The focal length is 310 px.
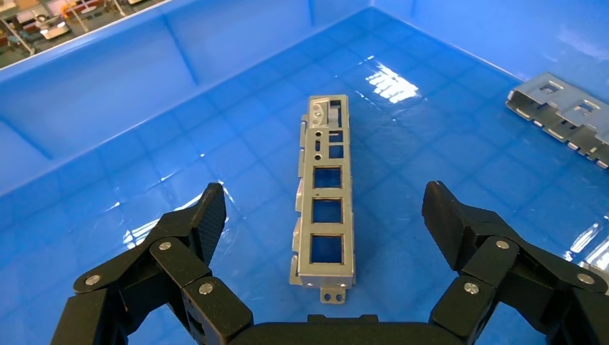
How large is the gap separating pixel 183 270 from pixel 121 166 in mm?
185

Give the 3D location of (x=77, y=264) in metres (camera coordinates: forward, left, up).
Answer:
(0.197, 0.145, -0.056)

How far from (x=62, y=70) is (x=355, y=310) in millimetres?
243

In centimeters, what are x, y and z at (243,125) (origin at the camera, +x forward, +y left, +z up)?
(25.0, 5.0, 4.1)

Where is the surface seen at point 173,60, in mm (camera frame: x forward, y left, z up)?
(248, 105, 92)

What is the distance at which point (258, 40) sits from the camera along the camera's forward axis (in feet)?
0.92

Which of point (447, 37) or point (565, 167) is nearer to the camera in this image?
point (565, 167)

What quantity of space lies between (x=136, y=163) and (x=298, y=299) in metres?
0.17

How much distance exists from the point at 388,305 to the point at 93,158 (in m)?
0.24

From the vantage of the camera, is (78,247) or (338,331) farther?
(78,247)

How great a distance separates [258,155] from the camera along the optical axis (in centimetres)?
23.0

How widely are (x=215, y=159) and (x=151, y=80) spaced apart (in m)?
0.09

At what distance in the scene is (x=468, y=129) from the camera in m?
0.22

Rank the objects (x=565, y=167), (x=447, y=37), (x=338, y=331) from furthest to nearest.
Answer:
(x=447, y=37) > (x=565, y=167) > (x=338, y=331)

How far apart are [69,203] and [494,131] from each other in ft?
1.00

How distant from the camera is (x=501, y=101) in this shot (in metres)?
0.23

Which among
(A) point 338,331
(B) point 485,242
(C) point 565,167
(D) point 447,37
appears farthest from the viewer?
(D) point 447,37

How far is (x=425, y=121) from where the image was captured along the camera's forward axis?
0.741 feet

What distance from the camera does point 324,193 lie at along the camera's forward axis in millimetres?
173

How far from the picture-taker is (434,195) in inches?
5.74

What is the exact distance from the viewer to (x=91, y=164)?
0.24 metres

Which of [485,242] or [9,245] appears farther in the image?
[9,245]

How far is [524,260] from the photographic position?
10.4cm
